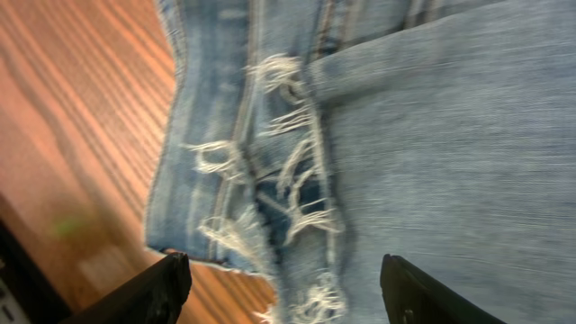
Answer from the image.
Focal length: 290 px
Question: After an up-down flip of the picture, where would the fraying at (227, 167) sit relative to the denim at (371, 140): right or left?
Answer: left

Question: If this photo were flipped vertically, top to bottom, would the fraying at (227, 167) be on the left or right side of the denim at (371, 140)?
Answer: left

